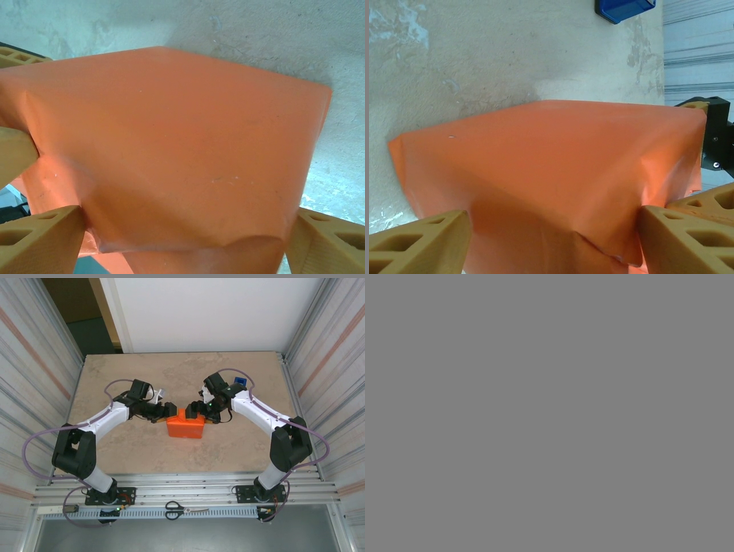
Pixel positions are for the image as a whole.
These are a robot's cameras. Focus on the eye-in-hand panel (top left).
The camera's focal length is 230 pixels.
1. To aim at the paper located at (171, 142), where should the TCP go, across and up or down (inches)?
Just 0.2 in left and 1.3 in up.
2. What's the camera's distance to the paper located at (171, 142) (inches)?
It's 3.3 in away.
